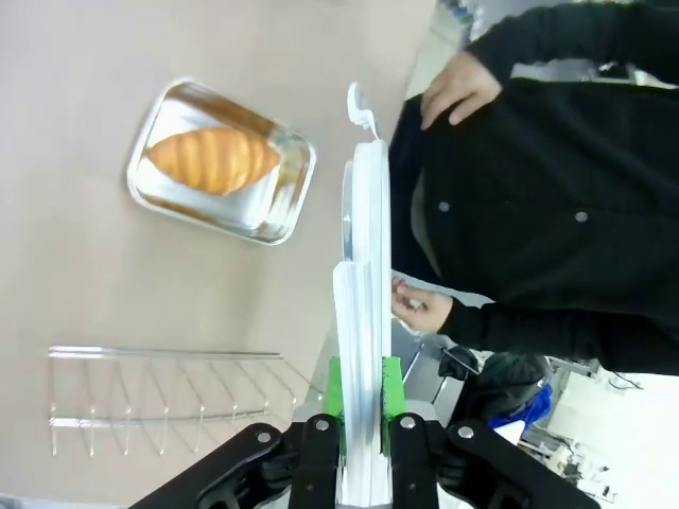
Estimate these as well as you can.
Please report the distance between the lens and the point at x=446, y=366. Use m.
around 2.10 m
Please report the distance between the lens and the point at x=520, y=388. Use m.
around 1.65 m
Please report the distance between the lens and the point at x=340, y=125. Use m.
around 0.49 m
